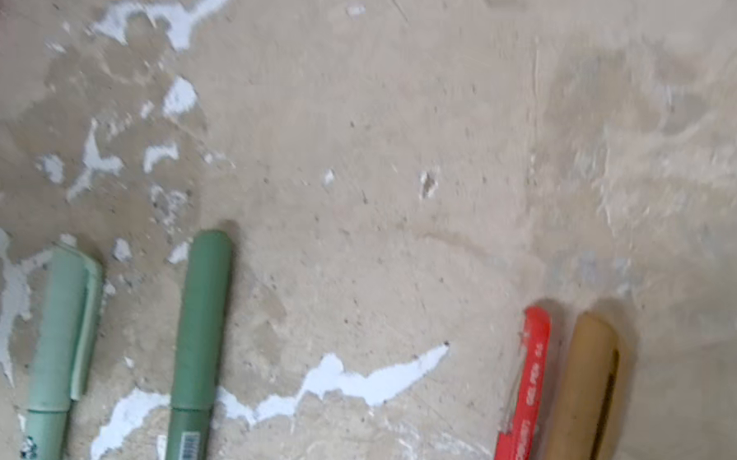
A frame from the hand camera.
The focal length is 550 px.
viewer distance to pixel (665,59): 16.6 centimeters
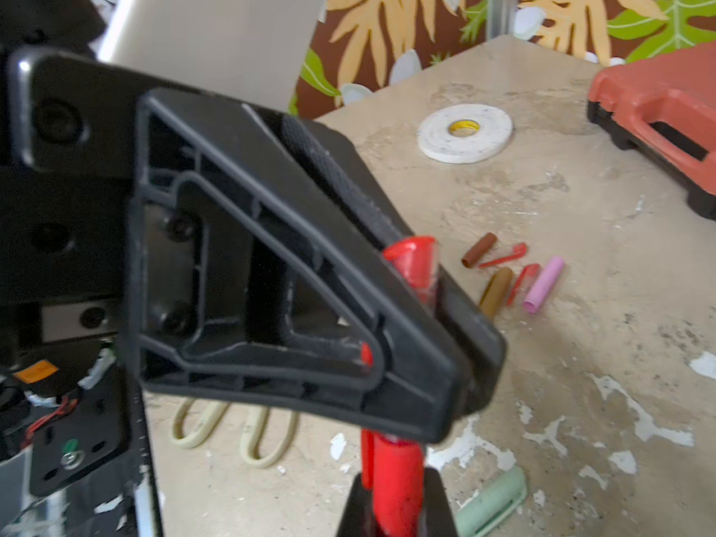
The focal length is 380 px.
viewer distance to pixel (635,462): 22.7 centimeters
